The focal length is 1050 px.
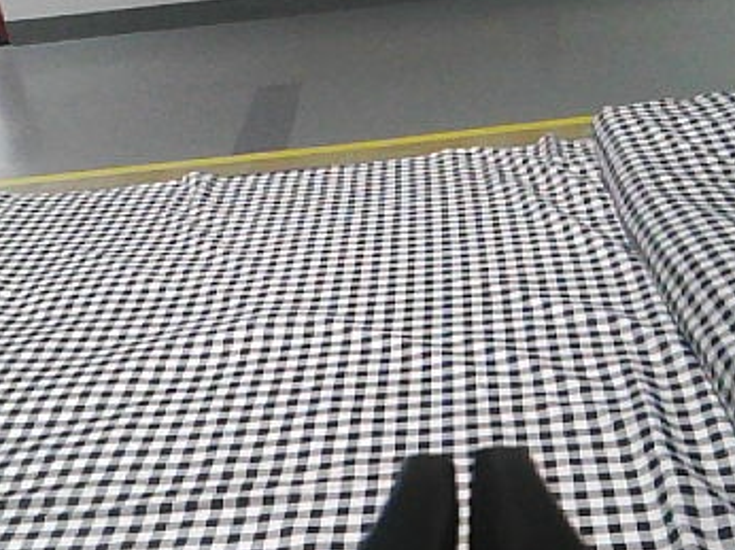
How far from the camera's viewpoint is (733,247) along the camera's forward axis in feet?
3.245

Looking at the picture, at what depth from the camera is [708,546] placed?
2.373ft

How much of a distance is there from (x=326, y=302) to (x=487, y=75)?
2.517 m

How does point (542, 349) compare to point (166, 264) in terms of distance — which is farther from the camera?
point (166, 264)

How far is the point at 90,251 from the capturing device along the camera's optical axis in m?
1.393

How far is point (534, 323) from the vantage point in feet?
3.450

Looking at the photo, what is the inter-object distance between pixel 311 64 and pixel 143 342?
295.3cm

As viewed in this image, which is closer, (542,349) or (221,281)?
(542,349)

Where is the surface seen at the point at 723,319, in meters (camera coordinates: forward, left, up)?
(0.902, -0.312, -0.040)

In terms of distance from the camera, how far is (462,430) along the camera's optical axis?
91.4 cm

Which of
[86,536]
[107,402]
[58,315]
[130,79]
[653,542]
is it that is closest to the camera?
[653,542]

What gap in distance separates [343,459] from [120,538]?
0.609 ft

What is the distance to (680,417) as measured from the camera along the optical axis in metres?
0.880

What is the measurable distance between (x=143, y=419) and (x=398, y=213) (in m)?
0.467

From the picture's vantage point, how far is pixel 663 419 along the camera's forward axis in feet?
2.875

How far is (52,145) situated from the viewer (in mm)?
3519

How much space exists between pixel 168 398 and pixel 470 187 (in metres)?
0.529

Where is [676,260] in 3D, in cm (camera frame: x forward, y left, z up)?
(102.4, -30.7, 1.4)

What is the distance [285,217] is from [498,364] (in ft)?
1.583

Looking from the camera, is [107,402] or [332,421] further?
[107,402]

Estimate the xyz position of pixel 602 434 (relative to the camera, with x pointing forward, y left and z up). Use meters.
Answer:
(0.873, -0.197, -0.135)

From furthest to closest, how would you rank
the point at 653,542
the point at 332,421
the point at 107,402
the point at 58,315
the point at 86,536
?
the point at 58,315
the point at 107,402
the point at 332,421
the point at 86,536
the point at 653,542

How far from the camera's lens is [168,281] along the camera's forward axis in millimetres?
1274
